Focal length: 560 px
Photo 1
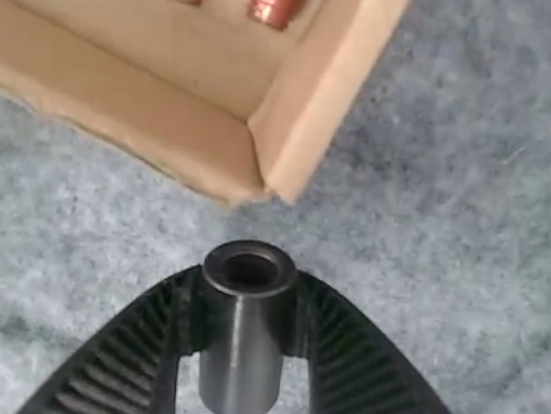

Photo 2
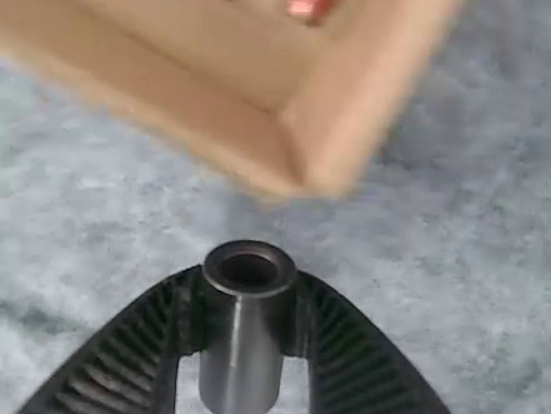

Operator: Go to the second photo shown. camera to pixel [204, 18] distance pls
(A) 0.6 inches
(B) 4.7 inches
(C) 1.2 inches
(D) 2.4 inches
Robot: (B) 4.7 inches
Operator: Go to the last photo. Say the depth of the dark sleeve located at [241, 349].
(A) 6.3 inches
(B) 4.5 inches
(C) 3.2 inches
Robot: (B) 4.5 inches
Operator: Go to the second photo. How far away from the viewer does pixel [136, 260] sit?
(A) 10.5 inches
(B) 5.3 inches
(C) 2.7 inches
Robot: (B) 5.3 inches
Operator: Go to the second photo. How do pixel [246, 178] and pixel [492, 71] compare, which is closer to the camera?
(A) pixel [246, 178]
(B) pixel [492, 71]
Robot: (A) pixel [246, 178]
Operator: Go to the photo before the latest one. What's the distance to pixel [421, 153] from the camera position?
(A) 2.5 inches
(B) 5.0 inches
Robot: (B) 5.0 inches
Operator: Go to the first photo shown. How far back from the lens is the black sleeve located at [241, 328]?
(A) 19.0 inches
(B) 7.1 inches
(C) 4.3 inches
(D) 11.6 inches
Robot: (C) 4.3 inches
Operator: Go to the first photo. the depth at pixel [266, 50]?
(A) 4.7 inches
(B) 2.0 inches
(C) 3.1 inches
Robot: (A) 4.7 inches
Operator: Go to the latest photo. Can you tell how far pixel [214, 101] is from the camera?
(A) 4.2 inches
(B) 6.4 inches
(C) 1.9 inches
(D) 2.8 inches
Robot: (A) 4.2 inches
